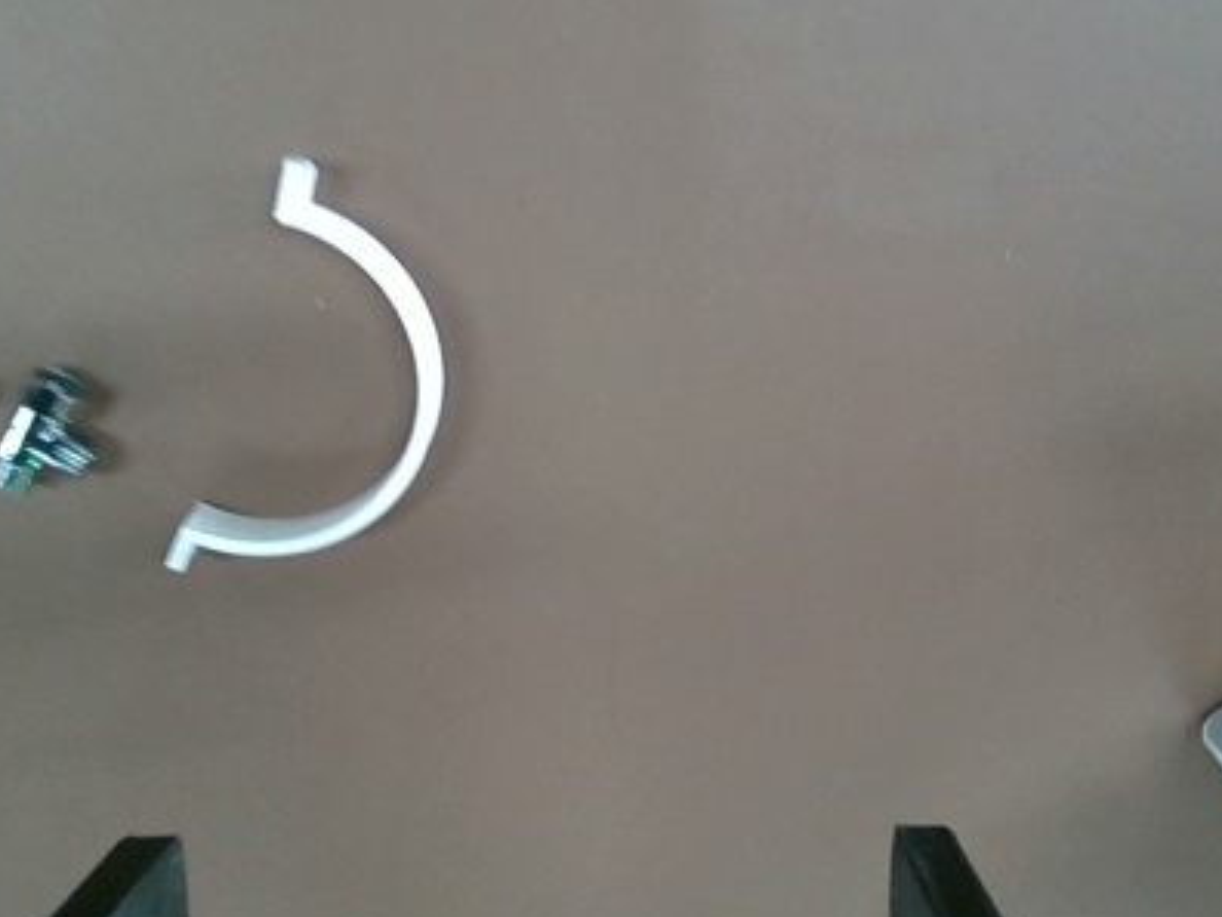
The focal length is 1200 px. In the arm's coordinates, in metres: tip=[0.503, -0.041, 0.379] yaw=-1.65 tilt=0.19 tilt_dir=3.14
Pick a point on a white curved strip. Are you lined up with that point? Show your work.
White curved strip: pixel (211, 529)
Going straight down, the gripper lands at: (583, 305)
Error right in the picture ≈ -0.175 m
Error up in the picture ≈ -0.100 m
Picture right, in the arm's axes = (cos(yaw), sin(yaw)) = (cos(-1.65), sin(-1.65)) = (-0.079, -0.997)
Picture up, in the arm's axes = (-sin(yaw), cos(yaw)) = (0.997, -0.079)
Move = error right * picture right + error up * picture up = -0.175 * (-0.079, -0.997) + (-0.100) * (0.997, -0.079) = (-0.086, 0.182) m
Goal = tip + move = (0.503, -0.041) + (-0.086, 0.182) = (0.417, 0.141) m
Length of the move = sqrt((-0.086)^2 + 0.182^2) = 0.201 m
Lined up (within 0.02 m)? 0.201 >= 0.02, so no
